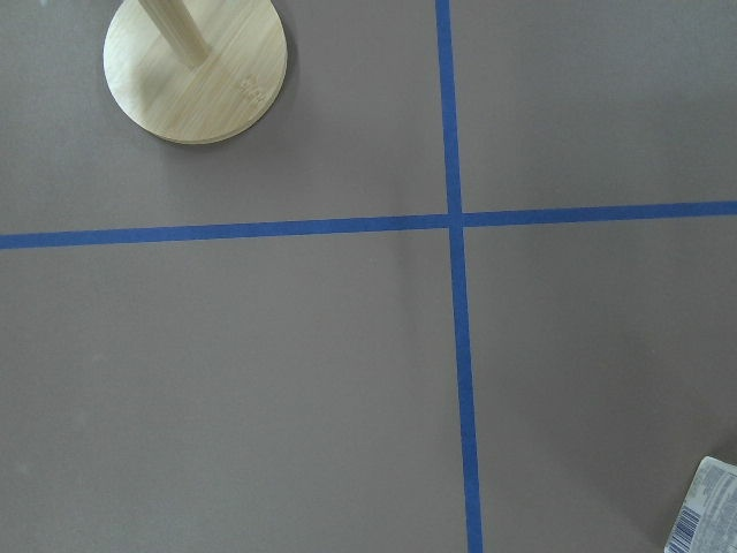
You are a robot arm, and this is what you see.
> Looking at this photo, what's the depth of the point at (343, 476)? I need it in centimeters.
38.3cm
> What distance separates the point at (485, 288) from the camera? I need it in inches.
15.7in
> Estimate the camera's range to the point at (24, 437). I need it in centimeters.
38.4cm
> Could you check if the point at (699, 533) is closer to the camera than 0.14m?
No
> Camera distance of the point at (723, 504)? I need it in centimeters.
33.9cm
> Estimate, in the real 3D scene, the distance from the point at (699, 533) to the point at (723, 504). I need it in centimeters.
2.6cm
